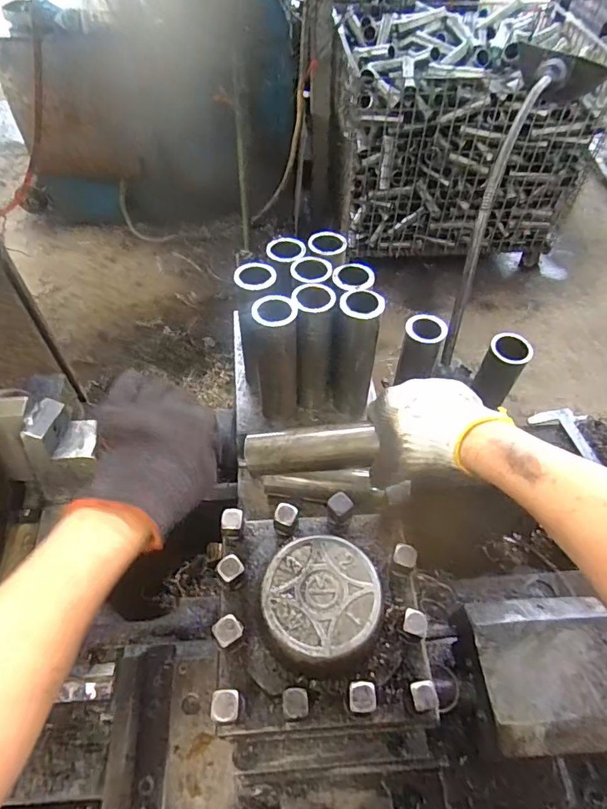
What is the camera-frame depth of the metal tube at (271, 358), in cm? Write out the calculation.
Edge pixels: (275, 294), (274, 421)
Physical size across the view: about 14.5 cm
Size in pixels = sqrt((275 - 274)^2 + (421 - 294)^2) = 127 px
Focal length: about 490 px
Distance from the camera = focal length * physical size / size in pixels = 490 * 14.5 / 127 = 55.9 cm
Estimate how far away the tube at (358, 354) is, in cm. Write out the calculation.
Edge pixels: (365, 289), (342, 414)
Physical size across the view: about 14.8 cm
Size in pixels = sqrt((365 - 342)^2 + (414 - 289)^2) = 127 px
Distance from the camera = focal length * physical size / size in pixels = 490 * 14.8 / 127 = 57.1 cm
